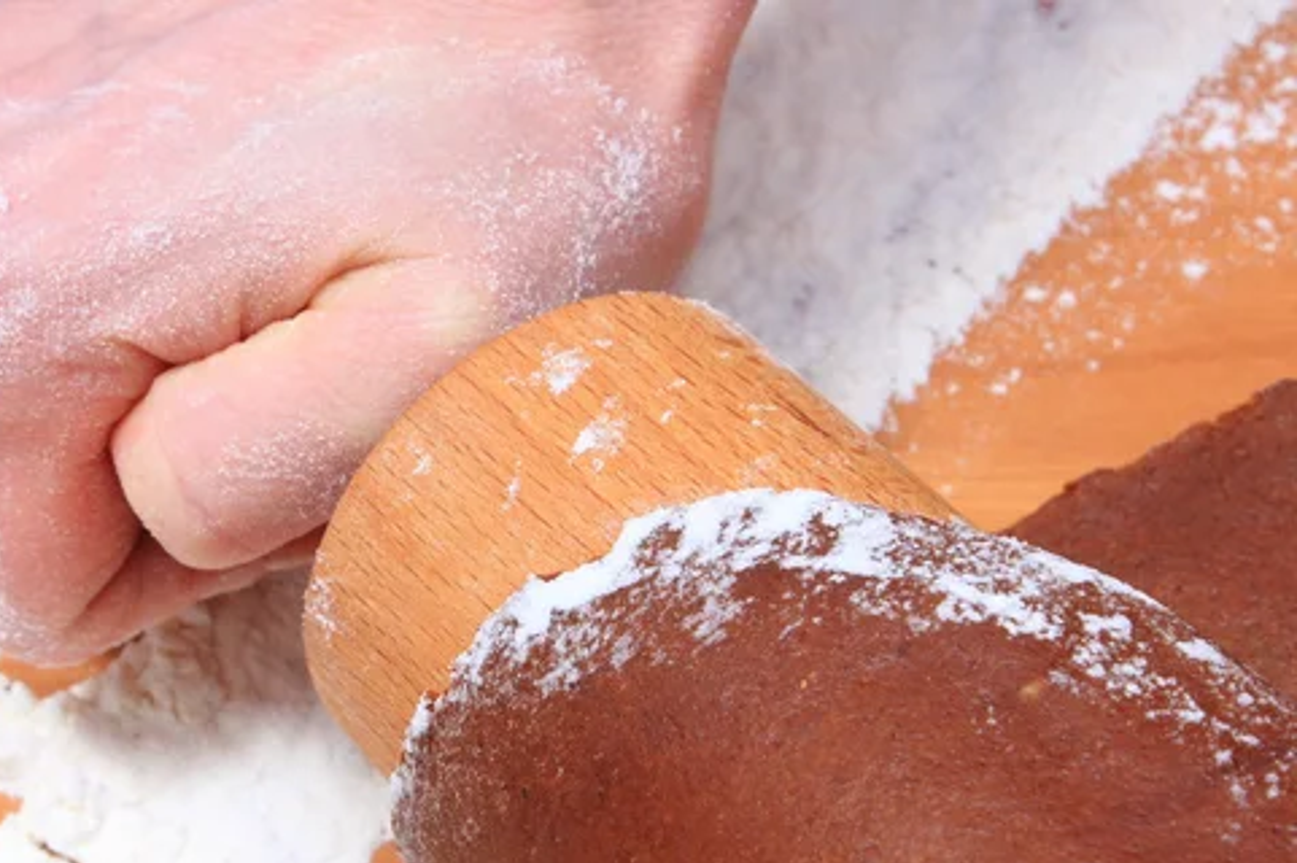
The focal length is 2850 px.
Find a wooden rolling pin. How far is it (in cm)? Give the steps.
Position in the image: (554, 484)
Edges: (306, 624), (786, 370)
Size in pixels = sqrt((786 - 306)**2 + (624 - 370)**2) = 543 px
True size ~ 6.2 cm
Depth = focal length * true size / size in pixels = 2850 * 6.2 / 543 = 32.5 cm
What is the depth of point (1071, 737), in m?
0.28
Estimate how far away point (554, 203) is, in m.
0.35
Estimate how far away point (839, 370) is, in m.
0.42
